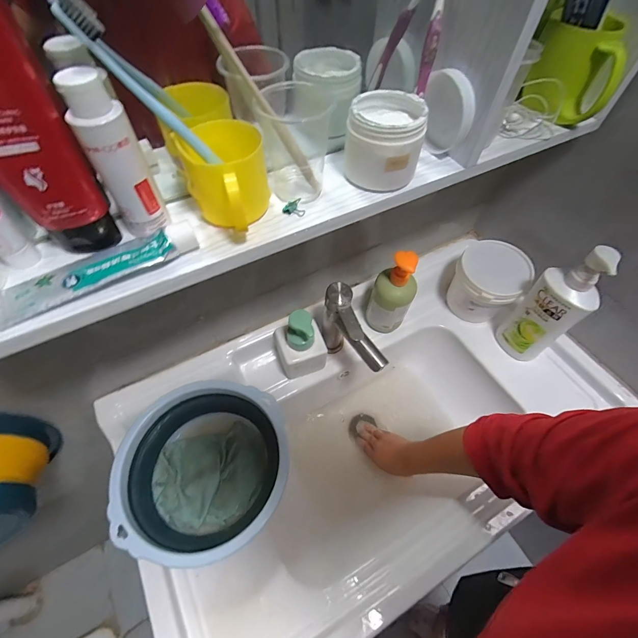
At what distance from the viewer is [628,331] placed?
1.831ft

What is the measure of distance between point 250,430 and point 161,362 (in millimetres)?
187

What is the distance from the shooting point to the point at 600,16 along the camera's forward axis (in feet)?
1.158

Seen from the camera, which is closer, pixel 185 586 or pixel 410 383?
pixel 185 586

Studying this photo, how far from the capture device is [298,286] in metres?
0.627

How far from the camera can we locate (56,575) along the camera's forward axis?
3.615 feet

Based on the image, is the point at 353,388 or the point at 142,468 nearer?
the point at 142,468

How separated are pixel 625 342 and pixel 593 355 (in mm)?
52

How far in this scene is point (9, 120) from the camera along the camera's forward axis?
0.716ft

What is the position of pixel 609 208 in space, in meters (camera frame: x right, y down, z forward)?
(0.525, -0.200, 0.610)

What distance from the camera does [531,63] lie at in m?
0.340

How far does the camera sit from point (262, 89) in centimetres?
31.2

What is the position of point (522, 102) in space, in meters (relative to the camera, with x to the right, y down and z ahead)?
(0.254, -0.271, 0.422)

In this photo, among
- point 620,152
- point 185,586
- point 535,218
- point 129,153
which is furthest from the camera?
point 535,218

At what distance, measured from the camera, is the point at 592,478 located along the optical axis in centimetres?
25.2

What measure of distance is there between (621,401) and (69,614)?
1594 mm

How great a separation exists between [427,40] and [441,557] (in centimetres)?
62.8

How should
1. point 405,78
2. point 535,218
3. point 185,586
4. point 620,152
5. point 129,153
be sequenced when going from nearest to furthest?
point 129,153 → point 405,78 → point 185,586 → point 620,152 → point 535,218

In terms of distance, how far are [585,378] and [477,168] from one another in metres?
0.457

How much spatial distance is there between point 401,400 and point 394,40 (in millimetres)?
600

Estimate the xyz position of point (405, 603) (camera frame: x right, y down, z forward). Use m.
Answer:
(0.110, 0.363, 0.431)

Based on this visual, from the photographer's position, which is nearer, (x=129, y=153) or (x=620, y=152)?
(x=129, y=153)

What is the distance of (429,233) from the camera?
73.8 centimetres
